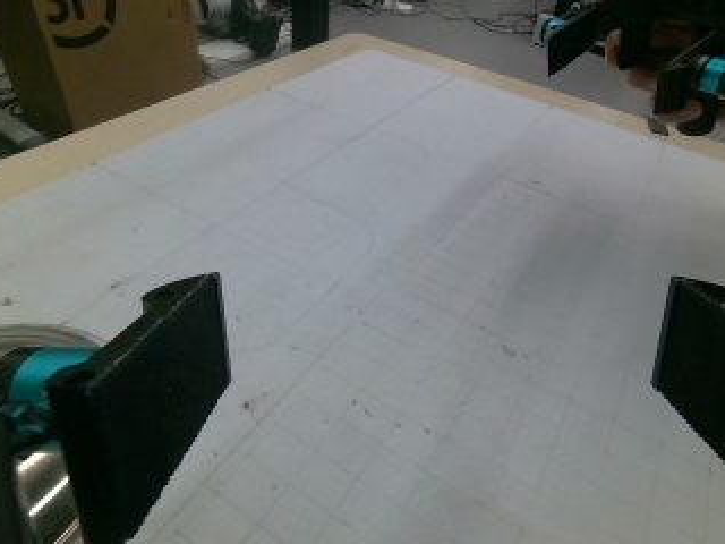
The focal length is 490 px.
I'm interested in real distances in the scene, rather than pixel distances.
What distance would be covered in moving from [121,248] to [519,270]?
26.3 centimetres

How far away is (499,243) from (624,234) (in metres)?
0.11

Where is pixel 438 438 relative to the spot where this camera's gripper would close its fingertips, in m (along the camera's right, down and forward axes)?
(0.021, 0.074, 0.124)

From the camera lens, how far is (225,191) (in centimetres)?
37.9

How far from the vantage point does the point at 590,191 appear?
0.42 m

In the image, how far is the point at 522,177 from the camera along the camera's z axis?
1.409 feet

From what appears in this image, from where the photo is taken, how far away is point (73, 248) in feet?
1.05

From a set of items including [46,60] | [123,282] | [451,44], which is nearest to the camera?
[123,282]

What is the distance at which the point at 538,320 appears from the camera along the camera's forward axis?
300mm

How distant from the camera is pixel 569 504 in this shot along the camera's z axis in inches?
8.51

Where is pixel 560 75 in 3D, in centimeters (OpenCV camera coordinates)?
(101.1, -99.8, 243.4)

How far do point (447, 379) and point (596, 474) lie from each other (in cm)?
8.5

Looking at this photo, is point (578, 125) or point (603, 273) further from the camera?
point (578, 125)

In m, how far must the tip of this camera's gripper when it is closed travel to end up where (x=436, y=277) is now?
0.21

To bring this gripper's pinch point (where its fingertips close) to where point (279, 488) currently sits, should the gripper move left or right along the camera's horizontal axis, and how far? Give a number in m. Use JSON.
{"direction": "left", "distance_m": 0.052}

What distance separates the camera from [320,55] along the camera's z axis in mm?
670

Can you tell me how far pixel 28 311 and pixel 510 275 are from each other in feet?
0.95

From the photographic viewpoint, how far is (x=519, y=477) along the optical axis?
224mm

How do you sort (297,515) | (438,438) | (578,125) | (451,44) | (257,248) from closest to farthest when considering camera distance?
(297,515)
(438,438)
(257,248)
(578,125)
(451,44)

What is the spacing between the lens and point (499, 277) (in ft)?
1.07

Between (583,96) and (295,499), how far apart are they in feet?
8.11

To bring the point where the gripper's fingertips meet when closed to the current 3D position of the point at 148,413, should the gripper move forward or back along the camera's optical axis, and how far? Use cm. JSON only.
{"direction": "back", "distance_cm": 4.2}

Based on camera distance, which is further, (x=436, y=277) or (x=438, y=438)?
(x=436, y=277)

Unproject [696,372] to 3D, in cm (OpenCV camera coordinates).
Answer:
(5.6, 1.7, 7.8)

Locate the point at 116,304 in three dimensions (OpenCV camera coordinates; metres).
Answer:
(-0.139, 0.019, 0.288)

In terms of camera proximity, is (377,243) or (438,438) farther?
(377,243)

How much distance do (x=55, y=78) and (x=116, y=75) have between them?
181 millimetres
